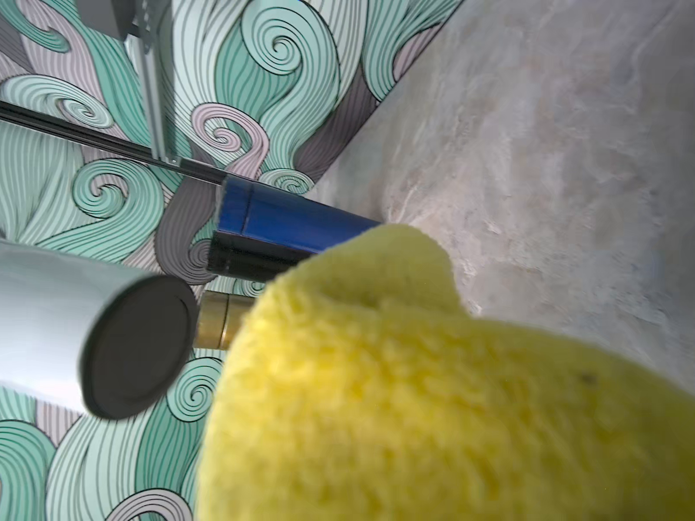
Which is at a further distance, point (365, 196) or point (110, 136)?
point (110, 136)

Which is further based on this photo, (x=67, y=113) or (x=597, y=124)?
(x=67, y=113)

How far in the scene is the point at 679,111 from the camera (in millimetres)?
172

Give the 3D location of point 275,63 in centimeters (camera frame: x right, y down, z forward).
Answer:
(-13.3, -33.8, 53.0)

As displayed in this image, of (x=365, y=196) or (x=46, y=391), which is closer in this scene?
(x=46, y=391)

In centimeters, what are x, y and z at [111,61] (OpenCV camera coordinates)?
(-45.0, -35.5, 54.0)

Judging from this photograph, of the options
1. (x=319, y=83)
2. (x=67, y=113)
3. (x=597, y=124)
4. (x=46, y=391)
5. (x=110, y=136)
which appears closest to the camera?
(x=46, y=391)

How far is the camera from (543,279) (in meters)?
0.220

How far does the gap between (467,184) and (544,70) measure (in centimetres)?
10.4

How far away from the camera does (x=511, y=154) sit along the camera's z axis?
0.865 feet

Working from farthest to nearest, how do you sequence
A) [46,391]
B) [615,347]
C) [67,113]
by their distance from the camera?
[67,113]
[615,347]
[46,391]

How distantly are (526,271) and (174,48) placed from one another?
64.6 centimetres

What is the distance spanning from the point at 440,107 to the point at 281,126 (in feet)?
1.376

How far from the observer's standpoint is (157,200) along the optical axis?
2.577ft

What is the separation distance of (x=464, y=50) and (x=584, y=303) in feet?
0.992

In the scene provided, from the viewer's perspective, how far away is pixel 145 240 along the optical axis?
75.3 cm

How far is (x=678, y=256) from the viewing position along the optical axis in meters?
0.161

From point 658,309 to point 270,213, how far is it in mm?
336

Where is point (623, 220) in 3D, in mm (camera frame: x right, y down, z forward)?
(169, -23, 185)

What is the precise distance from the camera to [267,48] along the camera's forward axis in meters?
0.506

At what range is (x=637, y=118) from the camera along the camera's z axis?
0.188 metres

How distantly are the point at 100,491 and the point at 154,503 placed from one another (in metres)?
0.112

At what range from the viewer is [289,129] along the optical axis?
67.7cm
